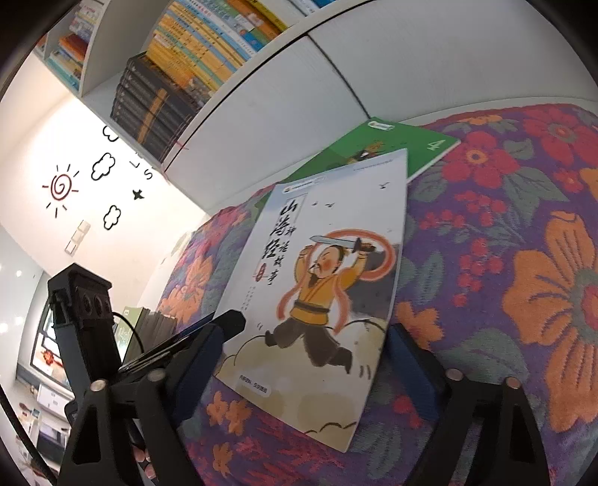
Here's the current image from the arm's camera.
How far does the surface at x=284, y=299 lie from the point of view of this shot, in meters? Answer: around 0.172m
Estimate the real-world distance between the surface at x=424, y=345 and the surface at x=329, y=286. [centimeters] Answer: around 7.4cm
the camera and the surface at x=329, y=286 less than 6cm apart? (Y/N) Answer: N
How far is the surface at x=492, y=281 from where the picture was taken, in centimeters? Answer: around 8.8cm
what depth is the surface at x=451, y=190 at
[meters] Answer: around 0.132m
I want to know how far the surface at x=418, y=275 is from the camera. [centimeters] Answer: around 12.0cm
